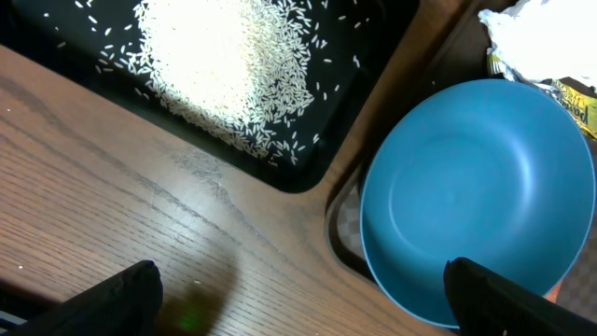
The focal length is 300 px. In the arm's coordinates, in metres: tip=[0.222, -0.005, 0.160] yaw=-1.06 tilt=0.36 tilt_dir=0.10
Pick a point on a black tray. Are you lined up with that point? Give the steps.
Black tray: at (30, 35)
Spot straight below the gripper: (273, 191)
Error right in the image ≈ -0.175 m
Error up in the image ≈ 0.111 m
Image right, in the arm's axes = (cos(yaw), sin(yaw)) = (cos(-1.06), sin(-1.06)) = (0.489, -0.872)
Image up, in the arm's axes = (-sin(yaw), cos(yaw)) = (0.872, 0.489)
Move = error right × image right + error up × image up = -0.175 × (0.489, -0.872) + 0.111 × (0.872, 0.489) = (0.011, 0.207) m
Target = tip + move = (0.222, -0.005) + (0.011, 0.207) = (0.233, 0.202) m
Distance to move = √(0.011² + 0.207²) = 0.207 m
Lined up (within 0.02 m)? 0.207 ≥ 0.02, so no
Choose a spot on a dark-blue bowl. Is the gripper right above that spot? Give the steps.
Dark-blue bowl: at (479, 190)
Spot straight below the gripper: (273, 191)
Error right in the image ≈ 0.196 m
Error up in the image ≈ -0.009 m
Image right, in the arm's axes = (cos(yaw), sin(yaw)) = (cos(-1.06), sin(-1.06)) = (0.489, -0.872)
Image up, in the arm's axes = (-sin(yaw), cos(yaw)) = (0.872, 0.489)
Move = error right × image right + error up × image up = 0.196 × (0.489, -0.872) + (-0.009) × (0.872, 0.489) = (0.088, -0.175) m
Target = tip + move = (0.222, -0.005) + (0.088, -0.175) = (0.310, -0.180) m
Distance to move = √(0.088² + (-0.175)²) = 0.196 m
Lined up (within 0.02 m)? 0.196 ≥ 0.02, so no
